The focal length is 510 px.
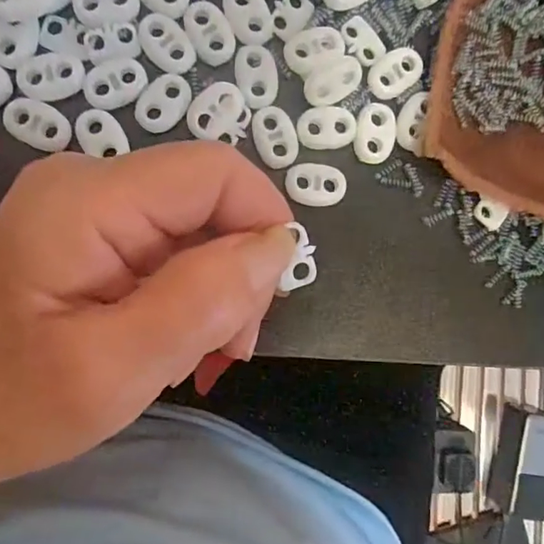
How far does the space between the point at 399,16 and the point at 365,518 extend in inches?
11.46

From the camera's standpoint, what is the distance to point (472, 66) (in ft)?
0.64

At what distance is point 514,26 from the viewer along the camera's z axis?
0.654 ft

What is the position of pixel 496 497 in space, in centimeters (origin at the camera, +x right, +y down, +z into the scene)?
(29.0, 29.1, 65.9)

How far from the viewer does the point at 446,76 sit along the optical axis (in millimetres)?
194

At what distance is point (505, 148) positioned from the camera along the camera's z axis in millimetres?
201

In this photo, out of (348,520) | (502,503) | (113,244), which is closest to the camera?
(113,244)

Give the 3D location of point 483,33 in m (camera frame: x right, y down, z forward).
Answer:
(0.081, -0.092, 0.196)

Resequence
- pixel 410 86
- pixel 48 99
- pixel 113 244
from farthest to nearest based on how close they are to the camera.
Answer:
1. pixel 410 86
2. pixel 48 99
3. pixel 113 244

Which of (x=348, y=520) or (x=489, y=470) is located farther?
(x=489, y=470)

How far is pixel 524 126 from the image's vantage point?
20.0 centimetres

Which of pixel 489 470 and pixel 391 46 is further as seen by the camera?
pixel 489 470

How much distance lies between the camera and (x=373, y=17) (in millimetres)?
195

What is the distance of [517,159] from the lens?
201 mm

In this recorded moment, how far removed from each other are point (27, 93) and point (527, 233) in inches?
7.61

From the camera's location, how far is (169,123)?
0.18 m

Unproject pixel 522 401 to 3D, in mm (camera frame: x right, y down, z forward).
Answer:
(333, 173, 679)

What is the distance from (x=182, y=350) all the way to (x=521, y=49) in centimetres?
18.0

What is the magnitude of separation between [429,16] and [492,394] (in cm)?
60.0

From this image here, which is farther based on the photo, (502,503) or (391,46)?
(502,503)

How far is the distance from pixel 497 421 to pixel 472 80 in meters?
0.60

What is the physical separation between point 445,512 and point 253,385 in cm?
38.2

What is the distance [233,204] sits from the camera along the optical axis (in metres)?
0.13
